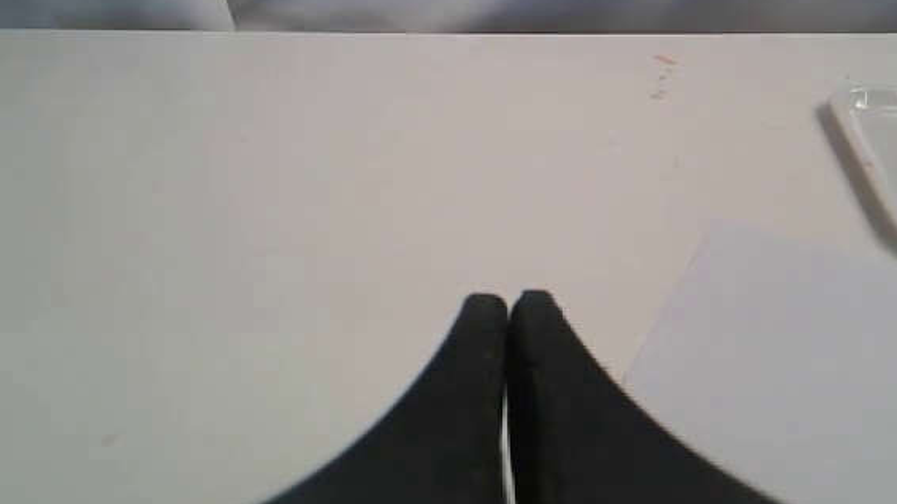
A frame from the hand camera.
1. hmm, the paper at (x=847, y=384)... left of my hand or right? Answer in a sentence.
Aligning the TCP with the paper at (x=847, y=384) requires a shift to the right.
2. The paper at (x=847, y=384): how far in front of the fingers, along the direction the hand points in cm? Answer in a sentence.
The gripper's remaining advance to be level with the paper at (x=847, y=384) is 19.1 centimeters.
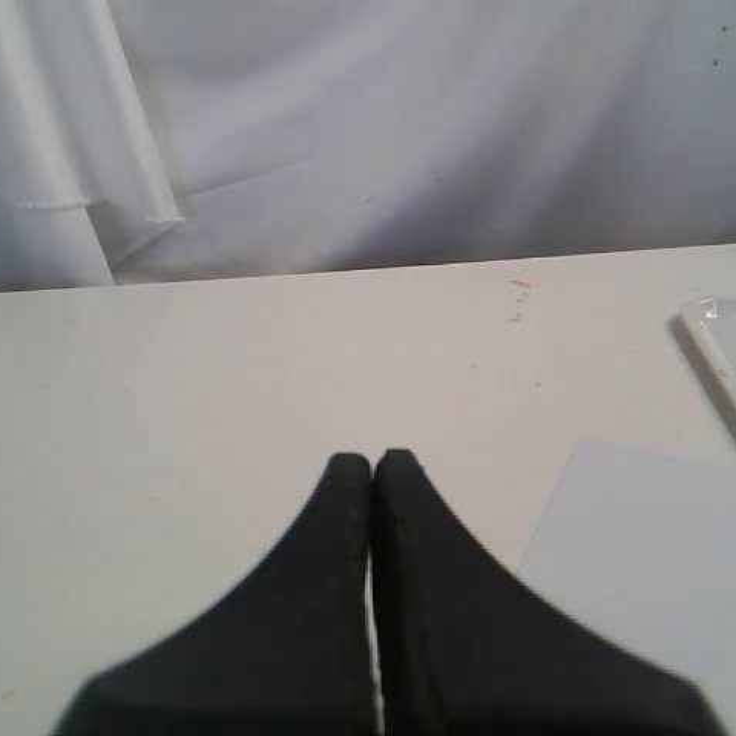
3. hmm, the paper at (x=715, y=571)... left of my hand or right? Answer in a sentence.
Aligning the TCP with the paper at (x=715, y=571) requires a shift to the right.
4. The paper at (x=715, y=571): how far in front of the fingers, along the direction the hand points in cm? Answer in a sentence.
The gripper's remaining advance to be level with the paper at (x=715, y=571) is 19.4 centimeters.
